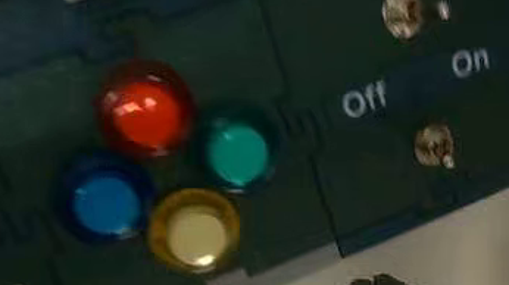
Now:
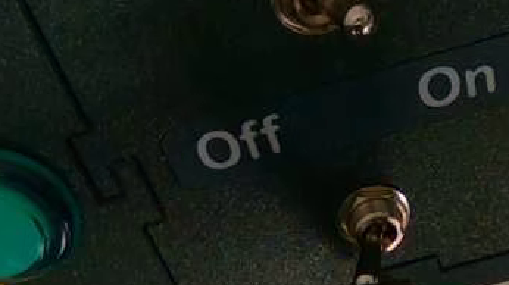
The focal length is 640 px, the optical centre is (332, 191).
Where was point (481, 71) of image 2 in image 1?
[481, 54]
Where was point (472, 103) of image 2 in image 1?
[478, 74]
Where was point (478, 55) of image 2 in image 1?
[479, 45]
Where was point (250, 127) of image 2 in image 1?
[370, 88]
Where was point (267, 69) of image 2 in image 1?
[380, 55]
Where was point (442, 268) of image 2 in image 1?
[467, 178]
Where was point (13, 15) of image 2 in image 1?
[262, 28]
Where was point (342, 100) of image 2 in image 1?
[415, 72]
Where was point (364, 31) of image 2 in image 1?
[425, 33]
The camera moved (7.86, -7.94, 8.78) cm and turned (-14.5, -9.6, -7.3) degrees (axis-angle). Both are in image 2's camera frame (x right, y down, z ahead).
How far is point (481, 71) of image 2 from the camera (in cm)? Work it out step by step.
In image 1: (481, 54)
Lens distortion: small
Without the rotation = (481, 54) rotated by (14.5, 9.6, 7.3) degrees = (651, -112)
Disparity in y = -112 - 71 = -183 px
Pixels from centre = -112 - 191 = -303 px
Depth = (focal length * move down - pixels from centre * move ahead) / disparity = (640 * (-7.94) - (-303) * 8.78) / (-183) = (-5081.6 - (-2660.34)) / (-183) = -2421.26 / (-183) = 13.2 cm
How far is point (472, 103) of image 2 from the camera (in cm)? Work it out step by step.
In image 1: (478, 74)
Lens distortion: small
Without the rotation = (478, 74) rotated by (14.5, 9.6, 7.3) degrees = (642, -88)
Disparity in y = -88 - 103 = -191 px
Pixels from centre = -88 - 191 = -279 px
Depth = (focal length * move down - pixels from centre * move ahead) / disparity = (640 * (-7.94) - (-279) * 8.78) / (-191) = (-5081.6 - (-2449.62)) / (-191) = -2631.98 / (-191) = 13.8 cm
